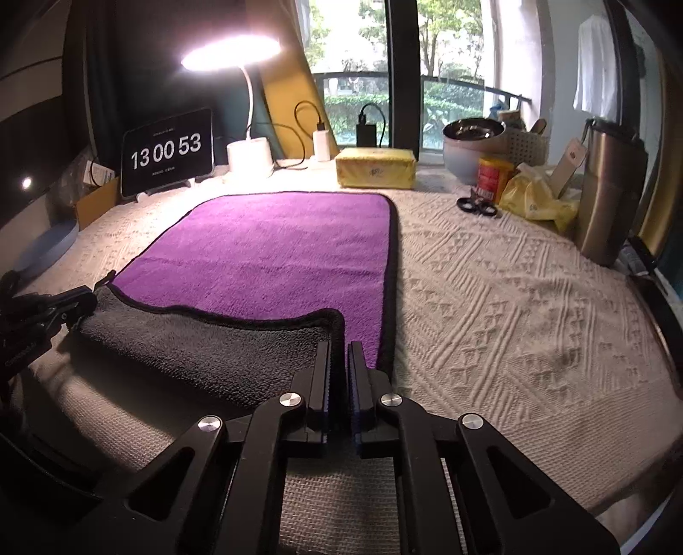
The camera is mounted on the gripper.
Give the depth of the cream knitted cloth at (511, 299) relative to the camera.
17.5 centimeters
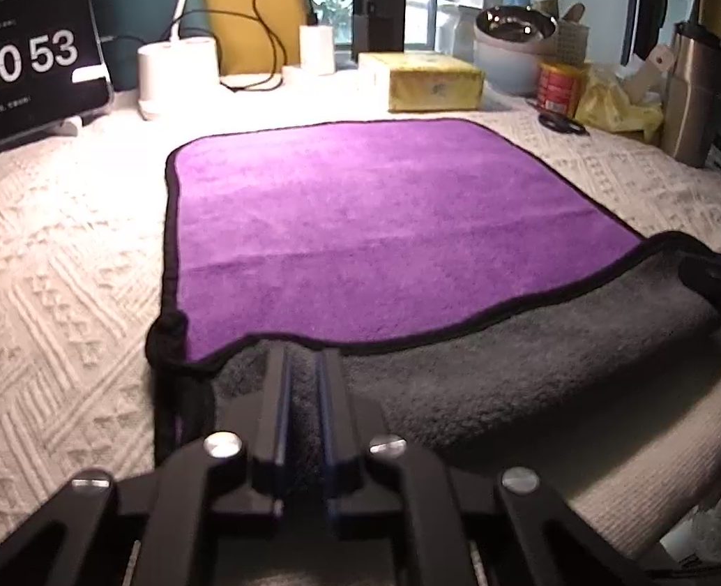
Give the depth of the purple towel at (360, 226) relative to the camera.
24.1 centimeters
